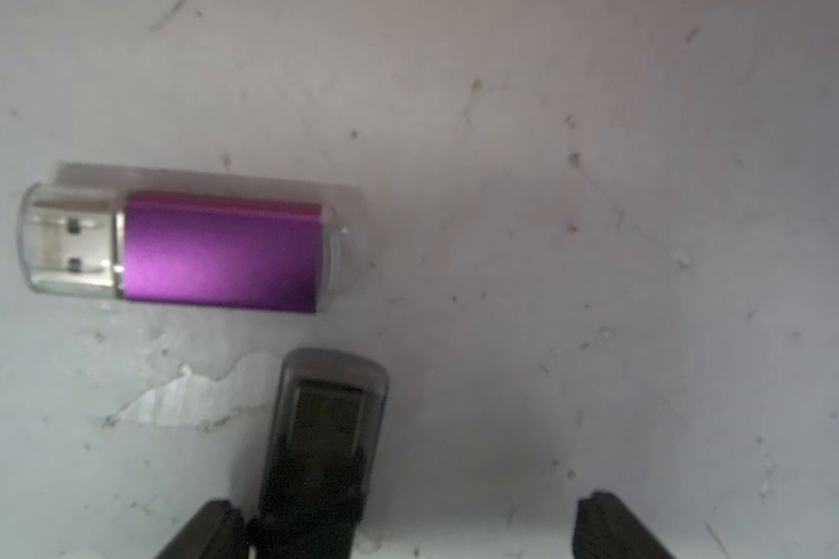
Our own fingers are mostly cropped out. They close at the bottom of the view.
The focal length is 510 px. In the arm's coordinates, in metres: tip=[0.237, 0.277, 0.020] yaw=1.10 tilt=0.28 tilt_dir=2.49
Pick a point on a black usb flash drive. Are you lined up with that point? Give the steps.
Black usb flash drive: at (314, 480)
Spot straight below the gripper: (408, 496)
Offset right in the picture ≈ -0.017 m
Offset up in the picture ≈ 0.012 m
Picture right, in the arm's axes = (cos(yaw), sin(yaw)) = (cos(1.10), sin(1.10)) = (0.454, 0.891)
Picture up, in the arm's axes = (-sin(yaw), cos(yaw)) = (-0.891, 0.454)
Move = offset right · picture right + offset up · picture up = -0.017 · (0.454, 0.891) + 0.012 · (-0.891, 0.454) = (-0.018, -0.010) m
Target = tip + move = (0.237, 0.277) + (-0.018, -0.010) = (0.219, 0.267) m
Length of the move = √((-0.018)² + (-0.010)²) = 0.021 m
Lined up (within 0.02 m)? 0.021 ≥ 0.02, so no
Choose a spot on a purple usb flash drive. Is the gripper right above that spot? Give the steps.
Purple usb flash drive: at (223, 249)
Spot straight below the gripper: (408, 496)
Offset right in the picture ≈ -0.030 m
Offset up in the picture ≈ 0.050 m
Picture right, in the arm's axes = (cos(yaw), sin(yaw)) = (cos(1.10), sin(1.10)) = (0.454, 0.891)
Picture up, in the arm's axes = (-sin(yaw), cos(yaw)) = (-0.891, 0.454)
Move = offset right · picture right + offset up · picture up = -0.030 · (0.454, 0.891) + 0.050 · (-0.891, 0.454) = (-0.058, -0.004) m
Target = tip + move = (0.237, 0.277) + (-0.058, -0.004) = (0.179, 0.273) m
Length of the move = √((-0.058)² + (-0.004)²) = 0.058 m
Lined up (within 0.02 m)? 0.058 ≥ 0.02, so no
